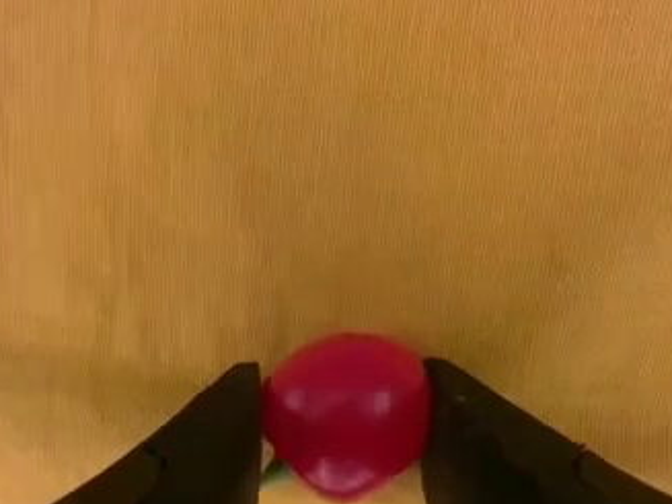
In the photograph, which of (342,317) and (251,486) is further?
(342,317)

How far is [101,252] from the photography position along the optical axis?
0.361 feet

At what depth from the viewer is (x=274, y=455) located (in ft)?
0.364

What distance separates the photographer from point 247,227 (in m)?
0.107

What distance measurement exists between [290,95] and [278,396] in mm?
46

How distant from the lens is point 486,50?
0.326 ft

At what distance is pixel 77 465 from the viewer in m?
0.117

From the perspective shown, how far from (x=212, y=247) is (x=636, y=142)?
0.065 m

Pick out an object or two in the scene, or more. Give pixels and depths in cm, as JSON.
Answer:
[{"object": "small red fruit", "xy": [342, 416], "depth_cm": 9.4}]

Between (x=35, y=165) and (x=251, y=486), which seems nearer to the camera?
(x=251, y=486)

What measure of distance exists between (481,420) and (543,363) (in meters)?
0.027

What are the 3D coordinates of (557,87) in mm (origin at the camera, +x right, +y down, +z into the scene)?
(32, -24, 99)

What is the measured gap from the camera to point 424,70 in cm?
10.1

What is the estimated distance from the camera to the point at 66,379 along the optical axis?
0.114m

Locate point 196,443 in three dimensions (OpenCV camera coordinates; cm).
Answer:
(-1.6, 2.1, 7.3)

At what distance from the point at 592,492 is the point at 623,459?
47 millimetres

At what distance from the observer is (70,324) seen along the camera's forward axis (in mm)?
112
